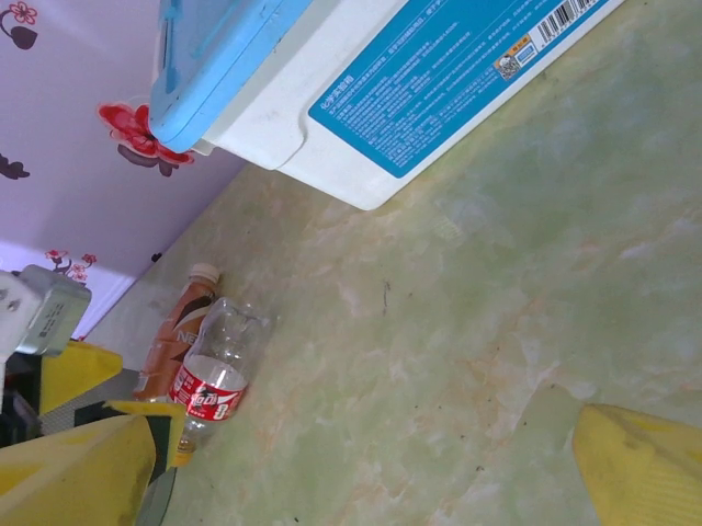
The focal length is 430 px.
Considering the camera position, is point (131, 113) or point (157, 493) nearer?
point (157, 493)

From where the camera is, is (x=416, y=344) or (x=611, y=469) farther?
(x=416, y=344)

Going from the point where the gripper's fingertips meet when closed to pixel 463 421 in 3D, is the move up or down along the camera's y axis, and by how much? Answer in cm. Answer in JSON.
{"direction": "down", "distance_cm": 5.8}

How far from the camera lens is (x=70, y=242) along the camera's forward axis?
634mm

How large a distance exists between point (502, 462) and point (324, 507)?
141mm

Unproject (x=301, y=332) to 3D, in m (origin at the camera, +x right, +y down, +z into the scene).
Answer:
(-0.047, 0.061, 0.382)

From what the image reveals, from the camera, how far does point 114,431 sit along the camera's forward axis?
8.2cm

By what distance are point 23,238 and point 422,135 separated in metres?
0.611

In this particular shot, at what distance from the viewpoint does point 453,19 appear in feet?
0.790

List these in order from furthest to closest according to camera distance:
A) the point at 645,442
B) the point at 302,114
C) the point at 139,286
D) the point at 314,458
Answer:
1. the point at 139,286
2. the point at 314,458
3. the point at 302,114
4. the point at 645,442

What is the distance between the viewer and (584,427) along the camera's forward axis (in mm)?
90

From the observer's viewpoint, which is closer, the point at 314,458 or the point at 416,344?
the point at 416,344

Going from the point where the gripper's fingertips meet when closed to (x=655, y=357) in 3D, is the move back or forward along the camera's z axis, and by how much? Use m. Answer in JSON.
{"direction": "forward", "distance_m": 0.107}

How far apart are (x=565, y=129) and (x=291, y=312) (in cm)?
26.8

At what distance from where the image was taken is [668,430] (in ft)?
0.248

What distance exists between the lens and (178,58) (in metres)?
0.268

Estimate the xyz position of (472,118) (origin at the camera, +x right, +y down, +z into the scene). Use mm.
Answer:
(84, -104, 304)

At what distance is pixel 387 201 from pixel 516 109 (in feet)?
0.392

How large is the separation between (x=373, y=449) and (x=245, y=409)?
160mm

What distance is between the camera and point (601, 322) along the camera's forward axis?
22.1 cm

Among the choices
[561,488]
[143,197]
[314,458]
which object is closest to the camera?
[561,488]

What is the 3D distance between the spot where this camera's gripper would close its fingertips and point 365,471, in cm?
22.2

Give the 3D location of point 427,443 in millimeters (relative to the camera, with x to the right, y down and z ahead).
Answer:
(46, 112, 265)

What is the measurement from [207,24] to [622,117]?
0.818 ft

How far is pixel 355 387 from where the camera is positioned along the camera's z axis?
319mm

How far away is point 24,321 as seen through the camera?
22.1 centimetres

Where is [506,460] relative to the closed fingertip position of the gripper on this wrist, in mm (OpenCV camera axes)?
(81, 71, 138)
